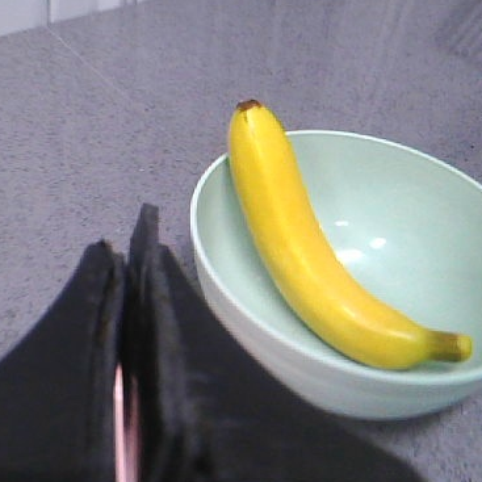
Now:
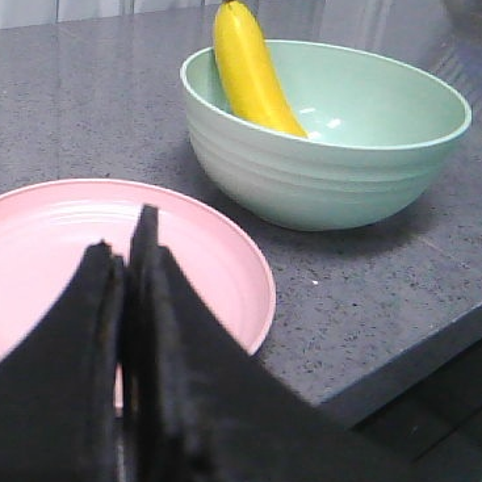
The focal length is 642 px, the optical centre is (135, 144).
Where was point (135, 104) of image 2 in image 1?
[137, 166]
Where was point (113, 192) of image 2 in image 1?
hidden
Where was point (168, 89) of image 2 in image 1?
[176, 137]
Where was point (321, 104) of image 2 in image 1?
[357, 201]
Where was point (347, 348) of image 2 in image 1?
out of view
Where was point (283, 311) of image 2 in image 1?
out of view
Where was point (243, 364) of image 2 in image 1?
on the gripper
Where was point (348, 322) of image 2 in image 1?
out of view
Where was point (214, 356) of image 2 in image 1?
on the gripper
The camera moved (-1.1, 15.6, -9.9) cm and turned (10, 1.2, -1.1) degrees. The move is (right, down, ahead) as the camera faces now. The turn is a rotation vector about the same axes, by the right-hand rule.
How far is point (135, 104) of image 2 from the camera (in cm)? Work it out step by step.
Match in image 1: (137, 166)
Lens distortion: small
Corrected for the turn = (137, 166) rotated by (-10, -1.2, 1.1) degrees = (122, 280)
Shift in y = 280 - 104 = 176 px
Pixels from centre = 280 - 144 = 136 px
Depth = (focal length * move down - pixels from centre * move ahead) / shift = (642 * 15.6 - 136 * (-9.9)) / 176 = (10015.2 - (-1346.4)) / 176 = 11361.6 / 176 = 64.6 cm
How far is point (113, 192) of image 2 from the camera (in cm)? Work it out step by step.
Match in image 1: hidden, so can't triangulate
Depth by eye ≈ 44.8 cm
